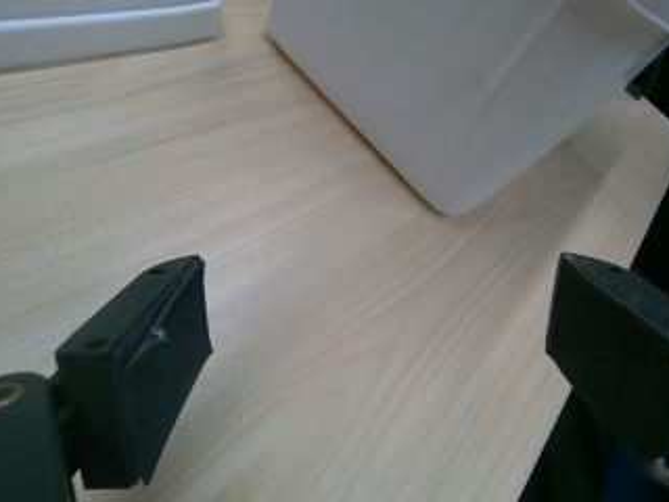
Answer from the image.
<question>Compare the depth of point (500,413) and point (490,258). Which is farther?</question>
<answer>point (490,258)</answer>
<question>Compare the depth of point (425,448) and point (613,346). Which is farther?</question>
<answer>point (425,448)</answer>
<question>Compare the depth of point (231,352) and point (442,277). Which is farther?</question>
<answer>point (442,277)</answer>
